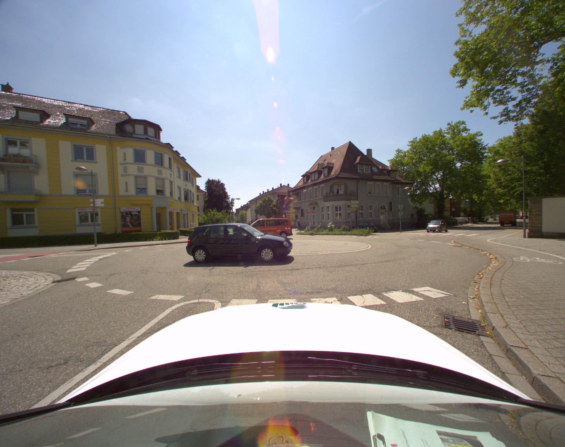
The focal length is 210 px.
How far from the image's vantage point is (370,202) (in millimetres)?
34805

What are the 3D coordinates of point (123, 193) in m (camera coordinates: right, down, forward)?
(-18.04, -3.16, 23.47)

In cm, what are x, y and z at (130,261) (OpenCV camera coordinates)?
(-690, 171, 932)

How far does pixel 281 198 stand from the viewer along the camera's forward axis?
57749mm

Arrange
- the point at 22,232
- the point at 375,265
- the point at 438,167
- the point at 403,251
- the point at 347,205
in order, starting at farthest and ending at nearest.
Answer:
the point at 438,167 → the point at 347,205 → the point at 22,232 → the point at 403,251 → the point at 375,265

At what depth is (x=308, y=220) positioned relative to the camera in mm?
41434

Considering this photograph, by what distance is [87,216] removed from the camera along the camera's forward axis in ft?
85.7

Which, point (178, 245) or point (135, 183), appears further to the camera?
point (135, 183)

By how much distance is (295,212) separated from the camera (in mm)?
53708

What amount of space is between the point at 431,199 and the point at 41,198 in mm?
62700

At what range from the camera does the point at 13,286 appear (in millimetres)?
5904

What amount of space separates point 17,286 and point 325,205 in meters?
31.6

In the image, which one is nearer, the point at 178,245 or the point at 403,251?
the point at 403,251

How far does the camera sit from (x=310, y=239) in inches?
724

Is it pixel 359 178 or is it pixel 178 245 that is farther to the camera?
pixel 359 178

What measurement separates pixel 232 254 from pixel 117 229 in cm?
2270

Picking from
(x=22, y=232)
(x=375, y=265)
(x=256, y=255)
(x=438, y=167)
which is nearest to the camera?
(x=375, y=265)

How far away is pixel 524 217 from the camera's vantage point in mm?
14911

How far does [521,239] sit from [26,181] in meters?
40.8

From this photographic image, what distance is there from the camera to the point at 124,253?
11883mm

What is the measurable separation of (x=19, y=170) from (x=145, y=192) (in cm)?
1125

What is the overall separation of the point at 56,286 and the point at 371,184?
36.6m

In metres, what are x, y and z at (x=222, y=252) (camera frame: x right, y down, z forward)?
(-2.37, 1.13, 7.87)
